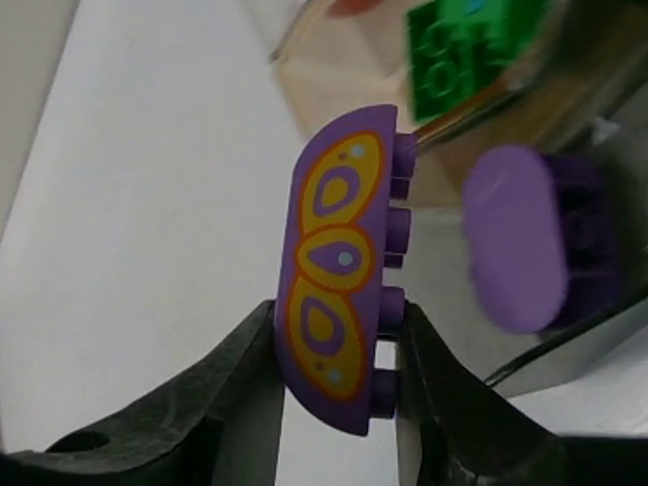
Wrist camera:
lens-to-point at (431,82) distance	26.1 cm
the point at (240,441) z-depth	9.2 cm
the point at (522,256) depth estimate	21.3 cm
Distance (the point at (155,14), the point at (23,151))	35.9 cm
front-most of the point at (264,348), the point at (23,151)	the point at (264,348)
